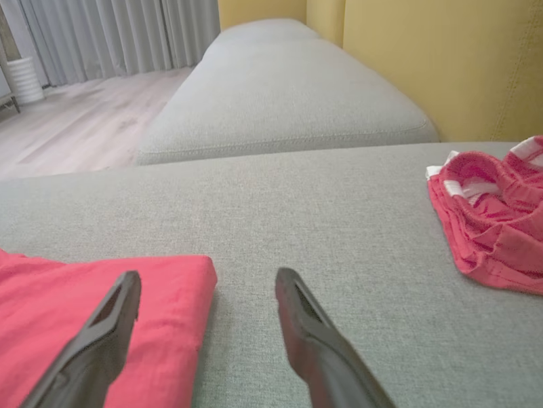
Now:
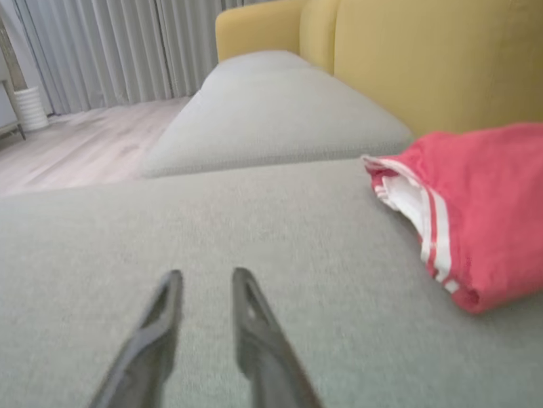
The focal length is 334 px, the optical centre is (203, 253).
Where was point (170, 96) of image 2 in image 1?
[170, 66]
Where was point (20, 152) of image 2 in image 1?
[15, 126]
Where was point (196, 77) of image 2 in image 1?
[198, 47]
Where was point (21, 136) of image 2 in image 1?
[15, 109]
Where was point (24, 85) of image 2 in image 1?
[17, 55]
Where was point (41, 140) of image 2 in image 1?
[37, 113]
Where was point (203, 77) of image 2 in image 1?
[205, 47]
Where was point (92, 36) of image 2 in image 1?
[88, 2]
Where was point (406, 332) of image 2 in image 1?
[429, 369]
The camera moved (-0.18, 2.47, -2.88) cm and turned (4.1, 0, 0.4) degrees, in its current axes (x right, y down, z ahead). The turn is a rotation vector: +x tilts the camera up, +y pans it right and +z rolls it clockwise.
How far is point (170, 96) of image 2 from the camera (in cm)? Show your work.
Match in image 1: (170, 66)
Lens distortion: small
With the camera's turn undone = (170, 66) rotated by (-4.1, 0, -0.4) degrees = (170, 96)
Disparity in x = 170 - 170 = 0 px, too small to triangulate
Depth ≈ 356.8 cm
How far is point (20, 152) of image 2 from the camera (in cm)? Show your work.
Match in image 1: (15, 126)
Lens distortion: small
With the camera's turn undone = (15, 126) rotated by (-4.1, 0, -0.4) degrees = (19, 154)
Disparity in y = 154 - 152 = 2 px, too small to triangulate
Depth ≈ 249.4 cm
